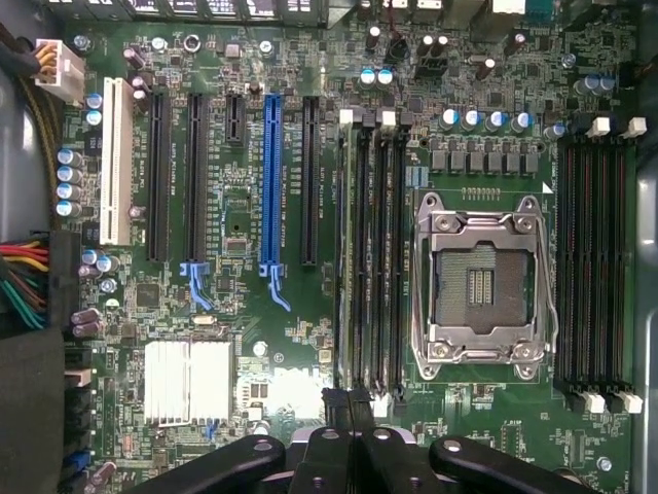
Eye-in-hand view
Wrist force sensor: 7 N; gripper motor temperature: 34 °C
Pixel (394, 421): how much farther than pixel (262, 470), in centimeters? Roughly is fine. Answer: 13
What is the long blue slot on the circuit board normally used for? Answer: It is normally used for plugging in an expansion card, such as a graphics card.
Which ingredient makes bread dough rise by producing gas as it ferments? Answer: Yeast
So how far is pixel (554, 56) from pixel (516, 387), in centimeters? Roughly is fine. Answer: 19
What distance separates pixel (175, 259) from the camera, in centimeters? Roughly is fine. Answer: 22
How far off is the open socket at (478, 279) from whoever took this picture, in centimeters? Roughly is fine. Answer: 23
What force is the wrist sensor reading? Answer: The wrist force sensor is reading 7 N.
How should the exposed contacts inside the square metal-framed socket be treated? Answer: Avoid touching them; they bend easily.
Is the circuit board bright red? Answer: No, the circuit board is green.
